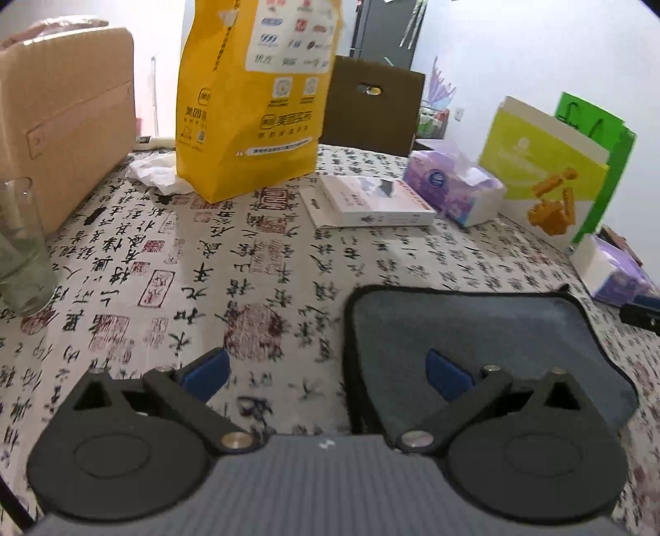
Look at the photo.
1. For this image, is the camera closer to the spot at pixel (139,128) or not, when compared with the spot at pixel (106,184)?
no
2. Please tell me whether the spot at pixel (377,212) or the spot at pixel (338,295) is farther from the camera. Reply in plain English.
Between the spot at pixel (377,212) and the spot at pixel (338,295), the more distant from the lens is the spot at pixel (377,212).
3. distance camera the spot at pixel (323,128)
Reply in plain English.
The distance between the lens and the spot at pixel (323,128) is 1038 millimetres.
